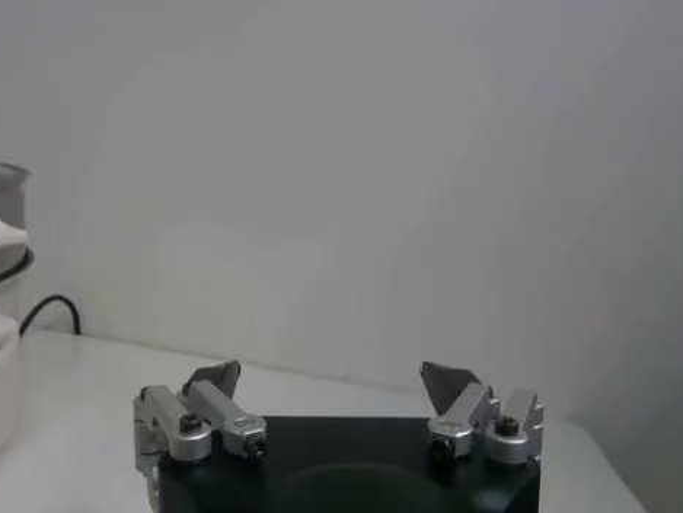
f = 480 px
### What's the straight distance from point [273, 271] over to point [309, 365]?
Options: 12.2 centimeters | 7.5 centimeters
12.2 centimeters

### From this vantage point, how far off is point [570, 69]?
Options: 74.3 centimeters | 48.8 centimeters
48.8 centimeters

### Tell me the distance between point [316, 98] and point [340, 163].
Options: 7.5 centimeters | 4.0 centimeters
7.5 centimeters

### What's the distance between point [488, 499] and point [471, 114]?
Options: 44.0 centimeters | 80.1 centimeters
44.0 centimeters

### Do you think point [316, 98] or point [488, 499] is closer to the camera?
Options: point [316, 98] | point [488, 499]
point [488, 499]

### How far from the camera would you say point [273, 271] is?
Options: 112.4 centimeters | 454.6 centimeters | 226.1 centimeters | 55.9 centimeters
55.9 centimeters

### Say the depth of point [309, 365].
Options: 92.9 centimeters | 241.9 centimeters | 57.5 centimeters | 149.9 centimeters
57.5 centimeters

